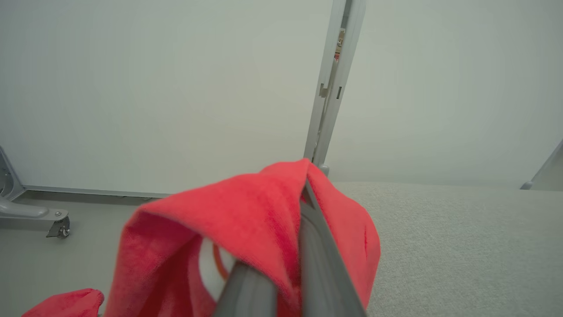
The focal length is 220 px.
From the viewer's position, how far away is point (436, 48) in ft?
1.901

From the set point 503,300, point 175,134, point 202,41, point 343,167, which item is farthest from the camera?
point 343,167

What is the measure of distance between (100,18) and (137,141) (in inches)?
12.49

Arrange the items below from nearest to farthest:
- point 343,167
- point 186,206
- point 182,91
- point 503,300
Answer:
point 186,206, point 503,300, point 182,91, point 343,167

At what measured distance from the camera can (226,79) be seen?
0.580 metres

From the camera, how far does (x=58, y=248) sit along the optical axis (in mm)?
593

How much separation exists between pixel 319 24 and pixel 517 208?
1.956ft

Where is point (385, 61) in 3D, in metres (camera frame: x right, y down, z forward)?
(0.289, -0.266, 0.590)

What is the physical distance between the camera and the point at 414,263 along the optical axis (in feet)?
0.936

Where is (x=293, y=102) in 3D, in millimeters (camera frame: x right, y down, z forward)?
(35, -159, 628)

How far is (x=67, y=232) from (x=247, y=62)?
736mm

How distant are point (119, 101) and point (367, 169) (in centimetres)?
79.6

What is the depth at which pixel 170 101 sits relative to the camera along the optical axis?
1.943ft

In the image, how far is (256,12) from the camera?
0.508 metres

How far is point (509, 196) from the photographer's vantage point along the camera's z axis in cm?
46.5

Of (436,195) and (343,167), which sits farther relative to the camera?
(343,167)

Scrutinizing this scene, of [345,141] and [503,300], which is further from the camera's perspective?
[345,141]

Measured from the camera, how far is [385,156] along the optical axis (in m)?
0.743

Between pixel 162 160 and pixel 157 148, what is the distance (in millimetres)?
42

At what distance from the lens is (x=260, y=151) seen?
693mm

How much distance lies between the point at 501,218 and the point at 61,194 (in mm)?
1241

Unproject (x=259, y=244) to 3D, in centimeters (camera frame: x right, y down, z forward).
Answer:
(-0.6, 2.5, 6.2)

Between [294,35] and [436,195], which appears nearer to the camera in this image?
[436,195]
